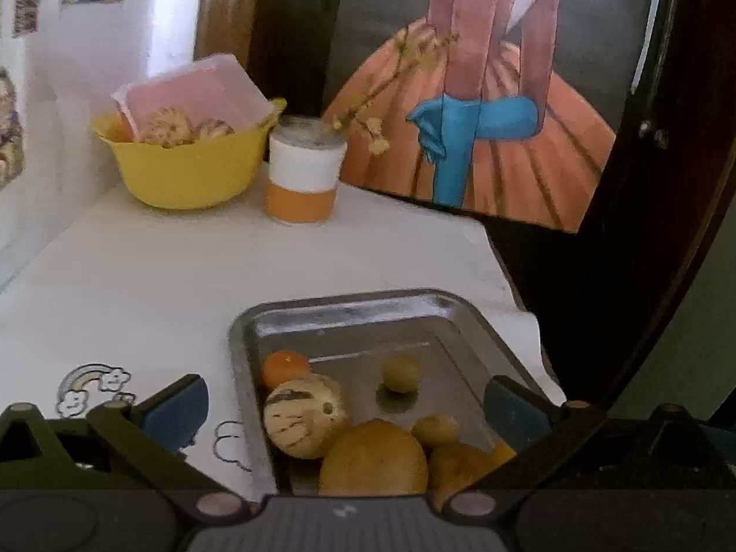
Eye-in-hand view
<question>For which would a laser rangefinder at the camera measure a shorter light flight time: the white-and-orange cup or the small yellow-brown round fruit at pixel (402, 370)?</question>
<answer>the small yellow-brown round fruit</answer>
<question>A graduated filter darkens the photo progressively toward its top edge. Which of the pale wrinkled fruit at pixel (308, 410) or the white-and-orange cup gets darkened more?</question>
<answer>the white-and-orange cup</answer>
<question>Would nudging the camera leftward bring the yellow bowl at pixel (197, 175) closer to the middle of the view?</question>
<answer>yes</answer>
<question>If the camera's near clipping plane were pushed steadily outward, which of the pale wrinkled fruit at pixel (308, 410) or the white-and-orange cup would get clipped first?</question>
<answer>the pale wrinkled fruit</answer>
